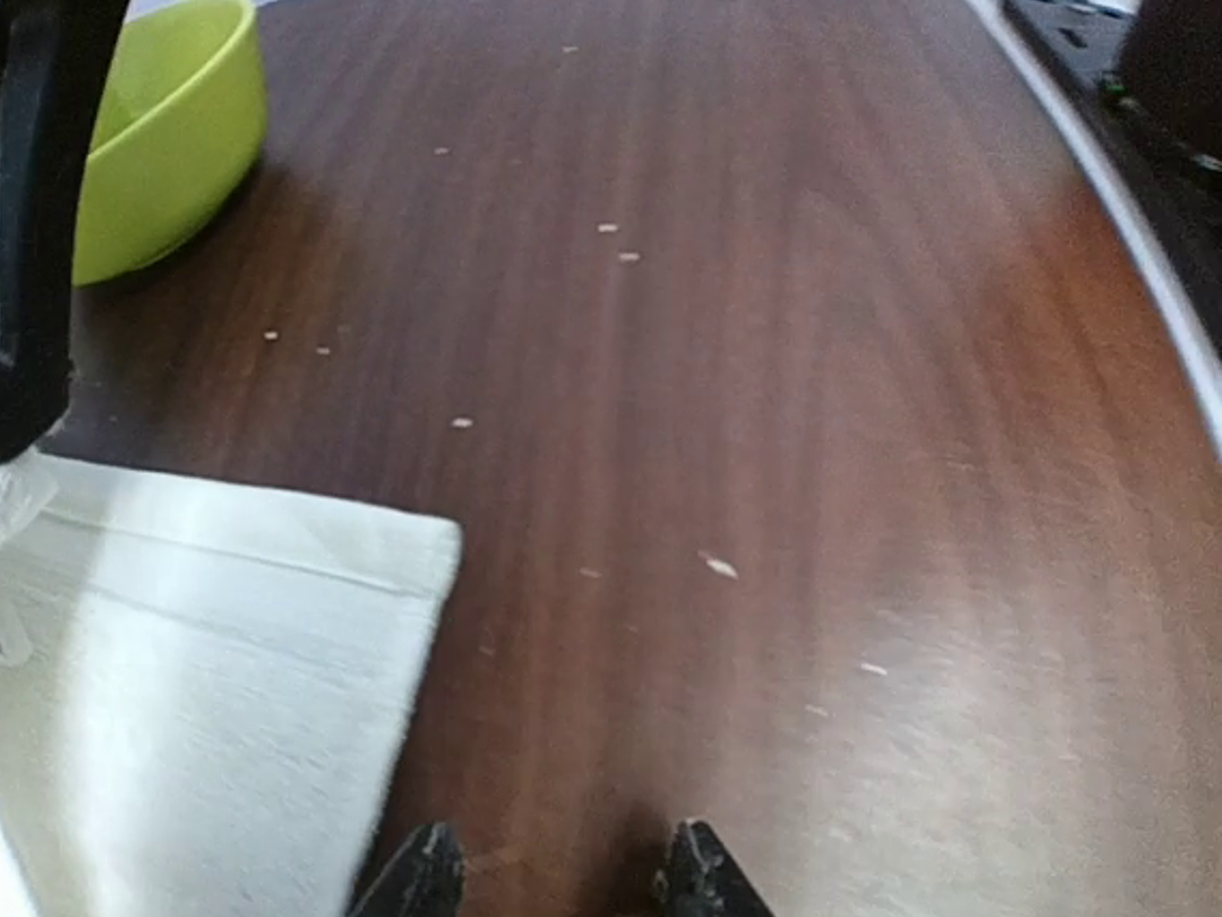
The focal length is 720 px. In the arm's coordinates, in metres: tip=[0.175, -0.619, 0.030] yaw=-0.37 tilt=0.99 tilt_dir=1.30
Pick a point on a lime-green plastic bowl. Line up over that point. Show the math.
Lime-green plastic bowl: pixel (183, 104)
Going straight down, the gripper lands at: (568, 862)
Offset right in the image ≈ -0.087 m
Offset up in the image ≈ 0.152 m
Image right, in the arm's axes = (cos(yaw), sin(yaw)) = (cos(-0.37), sin(-0.37)) = (0.932, -0.362)
Image up, in the arm's axes = (-sin(yaw), cos(yaw)) = (0.362, 0.932)
Move = offset right × image right + offset up × image up = -0.087 × (0.932, -0.362) + 0.152 × (0.362, 0.932) = (-0.026, 0.173) m
New position = tip + move = (0.175, -0.619) + (-0.026, 0.173) = (0.149, -0.446) m
Length of the move = √((-0.026)² + 0.173²) = 0.175 m
Already lined up (within 0.02 m)? 0.175 ≥ 0.02, so no
